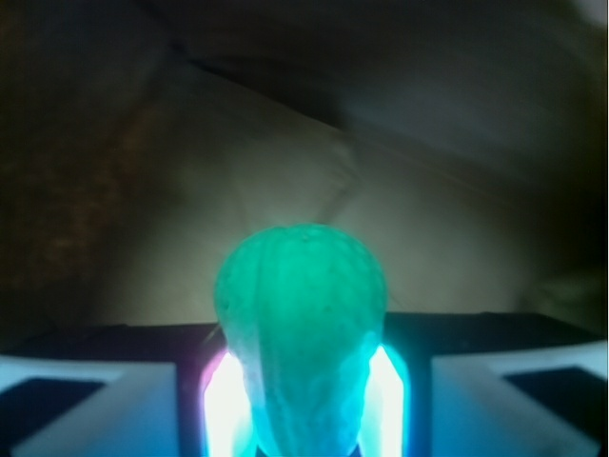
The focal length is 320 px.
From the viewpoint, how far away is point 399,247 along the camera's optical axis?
0.456 ft

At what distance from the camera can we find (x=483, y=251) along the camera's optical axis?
0.14 metres

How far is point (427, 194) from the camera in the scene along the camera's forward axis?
13.8 cm

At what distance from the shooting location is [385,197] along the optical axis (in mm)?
140

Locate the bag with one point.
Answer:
(285, 170)

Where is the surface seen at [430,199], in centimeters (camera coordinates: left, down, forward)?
(-6.3, -1.5, 13.8)

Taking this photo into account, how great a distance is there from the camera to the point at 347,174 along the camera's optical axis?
0.14 m

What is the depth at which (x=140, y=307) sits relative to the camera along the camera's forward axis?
0.14 meters

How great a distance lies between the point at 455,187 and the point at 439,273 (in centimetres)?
3.9

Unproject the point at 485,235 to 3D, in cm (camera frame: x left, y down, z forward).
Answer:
(-8.8, 0.1, 13.7)

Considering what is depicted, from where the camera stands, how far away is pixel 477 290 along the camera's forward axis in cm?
13.7

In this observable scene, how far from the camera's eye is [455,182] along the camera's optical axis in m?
0.13
